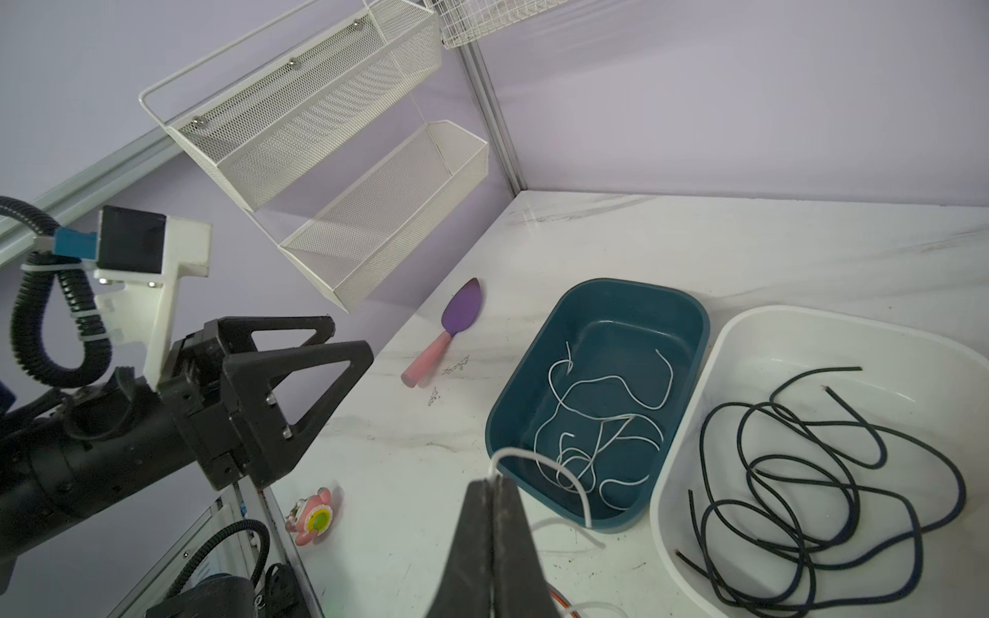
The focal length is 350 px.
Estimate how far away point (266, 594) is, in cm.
39.2
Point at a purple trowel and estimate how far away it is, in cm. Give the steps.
Location: (461, 312)
Edge pixels: (411, 386), (479, 284)
Size in the image = √((479 - 411)² + (386 - 284)²) = 123 px
True size ≈ 19.8 cm
Depth = focal length × true size / size in the image = 350 × 19.8 / 123 = 56.3 cm
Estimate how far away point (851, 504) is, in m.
0.258
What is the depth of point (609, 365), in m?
0.416
